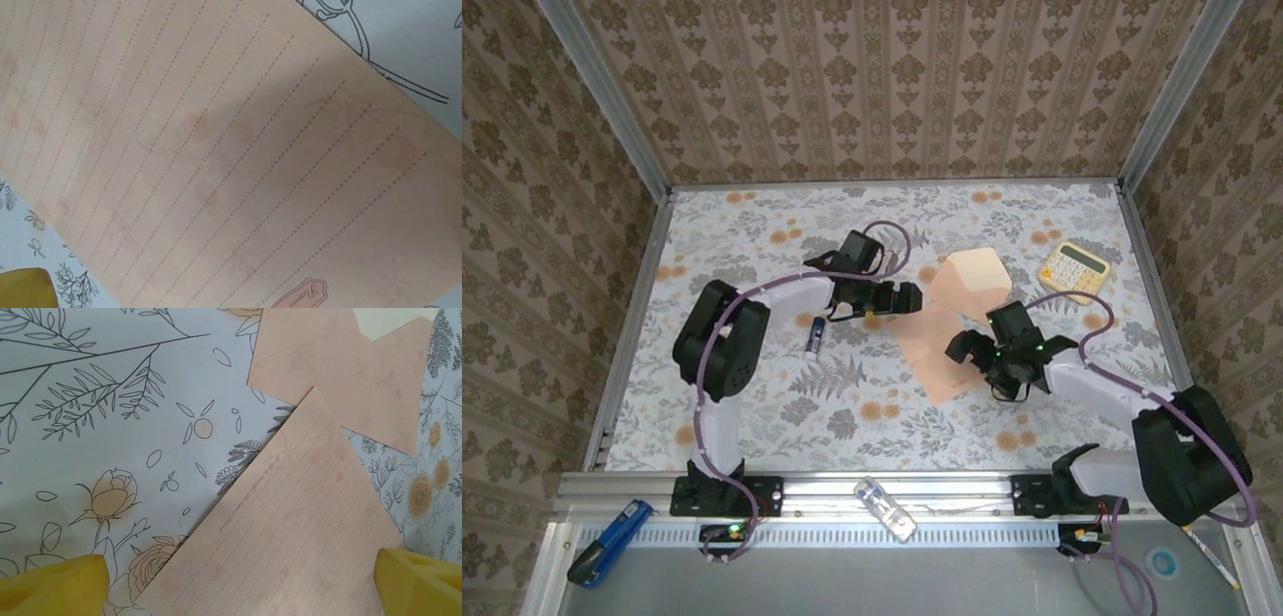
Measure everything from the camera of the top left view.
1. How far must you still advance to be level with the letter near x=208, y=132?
Around 4 centimetres
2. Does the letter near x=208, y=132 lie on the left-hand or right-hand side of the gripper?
Left
